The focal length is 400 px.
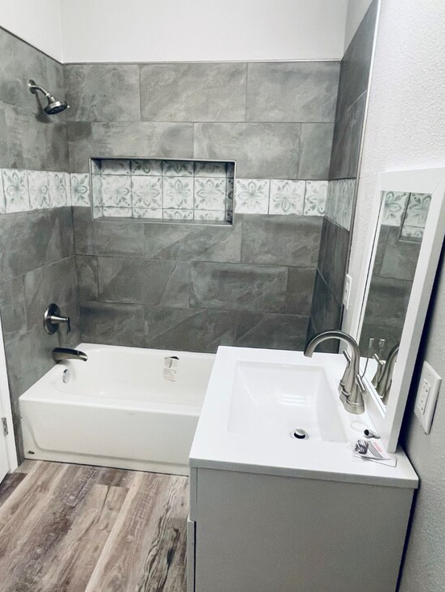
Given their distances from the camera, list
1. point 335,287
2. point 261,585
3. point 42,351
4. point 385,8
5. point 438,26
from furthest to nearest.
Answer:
point 42,351
point 335,287
point 385,8
point 261,585
point 438,26

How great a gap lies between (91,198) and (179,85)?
2.95ft

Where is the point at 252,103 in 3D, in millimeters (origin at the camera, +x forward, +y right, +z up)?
(2324, 173, 1129)

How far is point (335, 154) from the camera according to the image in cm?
220

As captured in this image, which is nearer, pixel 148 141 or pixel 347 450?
pixel 347 450

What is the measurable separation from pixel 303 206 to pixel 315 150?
329 millimetres

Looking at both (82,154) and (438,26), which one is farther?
(82,154)

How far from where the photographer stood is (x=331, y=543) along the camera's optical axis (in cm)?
105

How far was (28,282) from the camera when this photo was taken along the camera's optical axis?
2136mm

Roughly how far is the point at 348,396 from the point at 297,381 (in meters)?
0.30

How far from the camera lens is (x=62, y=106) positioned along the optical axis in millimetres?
2027

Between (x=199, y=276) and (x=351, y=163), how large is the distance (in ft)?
3.92

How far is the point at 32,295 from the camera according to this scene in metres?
2.19

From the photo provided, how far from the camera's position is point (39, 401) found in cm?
209

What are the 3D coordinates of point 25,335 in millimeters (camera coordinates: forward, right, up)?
(2134, -1079, -217)

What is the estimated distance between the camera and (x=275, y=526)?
1053 millimetres

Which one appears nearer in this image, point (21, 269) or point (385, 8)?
point (385, 8)

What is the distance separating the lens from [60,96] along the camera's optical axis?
7.88 feet

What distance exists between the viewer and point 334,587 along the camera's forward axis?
108cm

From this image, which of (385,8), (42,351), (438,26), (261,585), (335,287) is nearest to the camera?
(438,26)

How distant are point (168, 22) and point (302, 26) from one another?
29.9 inches

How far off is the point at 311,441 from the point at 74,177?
2.26 metres

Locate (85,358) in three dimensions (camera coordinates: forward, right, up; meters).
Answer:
(2.46, -0.86, -0.39)
